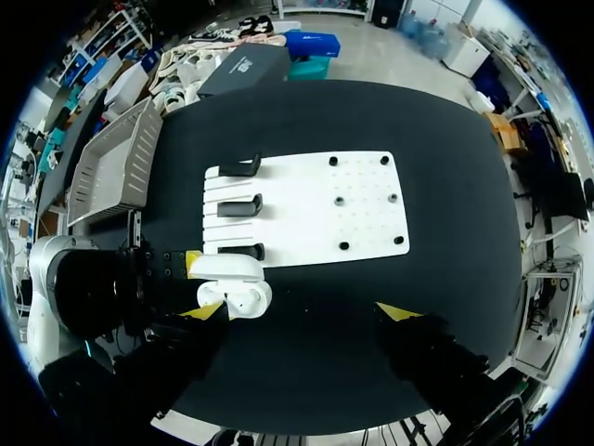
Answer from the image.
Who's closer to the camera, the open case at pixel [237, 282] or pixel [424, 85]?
The open case at pixel [237, 282]
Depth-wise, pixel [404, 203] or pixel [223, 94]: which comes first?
Pixel [404, 203]
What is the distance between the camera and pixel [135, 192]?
0.255 m
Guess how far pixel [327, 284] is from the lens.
0.261 m
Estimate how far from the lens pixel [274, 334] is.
0.256 m
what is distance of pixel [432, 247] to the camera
0.258 m
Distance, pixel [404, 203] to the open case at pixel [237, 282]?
0.260 m
